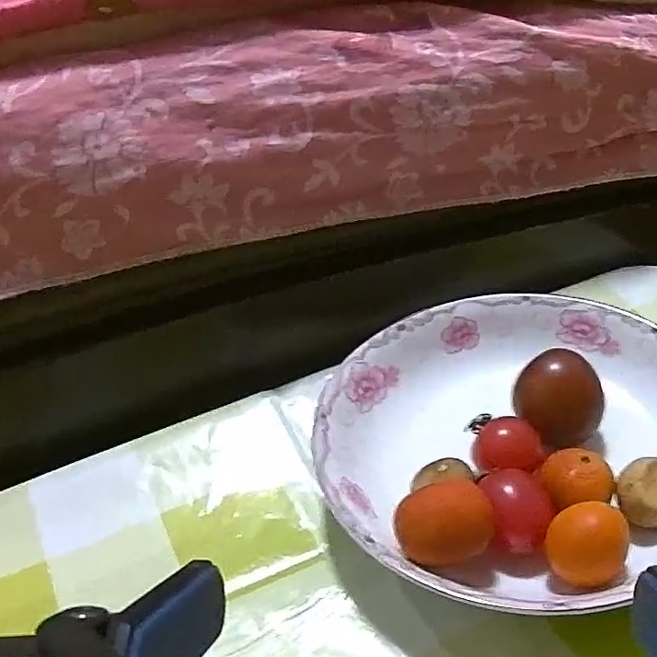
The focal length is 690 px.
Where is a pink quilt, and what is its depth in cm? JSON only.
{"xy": [424, 45], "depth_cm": 32.2}
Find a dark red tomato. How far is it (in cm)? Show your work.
Location: (522, 506)
Edge pixels: (508, 469), (530, 552)
Size in pixels = √((530 − 508)² + (552 − 469)²) = 86 px
Actual size ≈ 3.2 cm
Depth = focal length × actual size / size in pixels = 690 × 3.2 / 86 = 25.7 cm
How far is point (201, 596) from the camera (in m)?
0.127
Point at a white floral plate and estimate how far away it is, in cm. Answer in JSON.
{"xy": [399, 407], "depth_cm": 31.9}
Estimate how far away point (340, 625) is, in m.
0.248
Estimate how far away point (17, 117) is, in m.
0.253
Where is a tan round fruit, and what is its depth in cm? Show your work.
Location: (650, 494)
Edge pixels: (649, 457), (649, 528)
Size in pixels = 528 − 457 = 71 px
Actual size ≈ 2.8 cm
Depth = focal length × actual size / size in pixels = 690 × 2.8 / 71 = 27.2 cm
